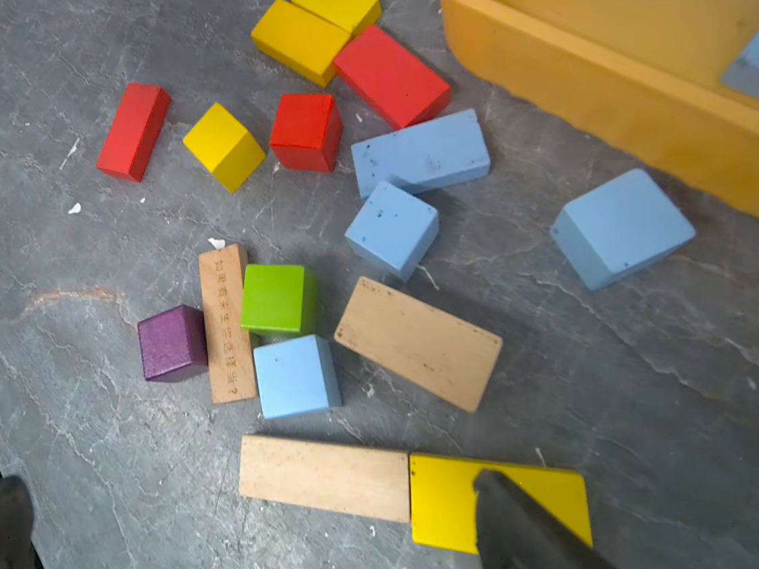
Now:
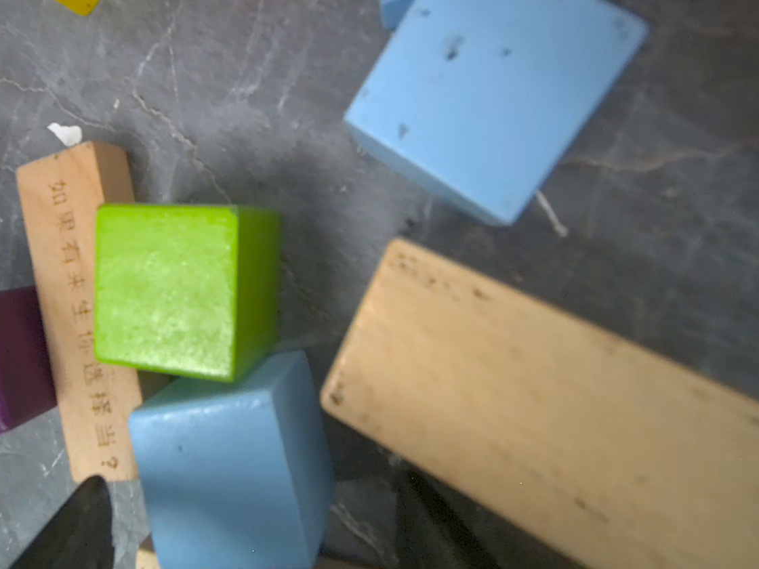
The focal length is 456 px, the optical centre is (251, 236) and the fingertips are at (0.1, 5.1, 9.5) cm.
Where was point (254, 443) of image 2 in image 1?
[308, 354]
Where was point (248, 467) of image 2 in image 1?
[305, 365]
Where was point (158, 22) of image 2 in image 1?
[266, 197]
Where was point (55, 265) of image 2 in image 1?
[214, 298]
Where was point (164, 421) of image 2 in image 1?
[269, 349]
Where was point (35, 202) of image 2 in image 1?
[207, 269]
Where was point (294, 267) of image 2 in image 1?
[323, 303]
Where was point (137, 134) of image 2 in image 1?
[252, 244]
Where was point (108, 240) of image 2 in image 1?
[250, 277]
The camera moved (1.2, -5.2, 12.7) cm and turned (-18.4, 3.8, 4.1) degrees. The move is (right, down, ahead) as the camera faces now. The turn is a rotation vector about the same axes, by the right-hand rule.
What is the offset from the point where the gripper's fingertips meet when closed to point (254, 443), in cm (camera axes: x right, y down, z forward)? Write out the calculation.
Same point in image 1: (308, 354)
Lens distortion: small
With the camera's turn undone = (308, 354) rotated by (18.4, -3.8, -4.1) degrees = (279, 202)
Parallax in y = 202 - 443 = -241 px
Pixels from centre = 202 - 236 = -34 px
Depth = (focal length * move down - pixels from centre * move ahead) / parallax = (456 * (-5.2) - (-34) * 12.7) / (-241) = (-2371.2 - (-431.8)) / (-241) = -1939.4 / (-241) = 8.0 cm
Right of the camera ~ 0.1 cm
Down from the camera ~ 3.4 cm
From the fingertips = (right, down, depth) - fingertips = (0.1, 3.4, 8.0) - (0.1, 5.1, 9.5) = (0.0, -1.7, -1.5) cm
Between the fingers? no
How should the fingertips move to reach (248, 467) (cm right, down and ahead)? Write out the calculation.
Same point in image 1: (305, 365)
Lens distortion: small
With the camera's turn undone = (305, 365) rotated by (18.4, -3.8, -4.1) degrees = (276, 212)
Parallax in y = 212 - 467 = -255 px
Pixels from centre = 212 - 236 = -24 px
Depth = (focal length * move down - pixels from centre * move ahead) / parallax = (456 * (-5.2) - (-24) * 12.7) / (-255) = (-2371.2 - (-304.8)) / (-255) = -2066.4 / (-255) = 8.1 cm
Right of the camera ~ -0.1 cm
Down from the camera ~ 3.8 cm
From the fingertips = (right, down, depth) - fingertips = (-0.1, 3.8, 8.1) - (0.1, 5.1, 9.5) = (-0.2, -1.3, -1.4) cm
Between the fingers? maybe
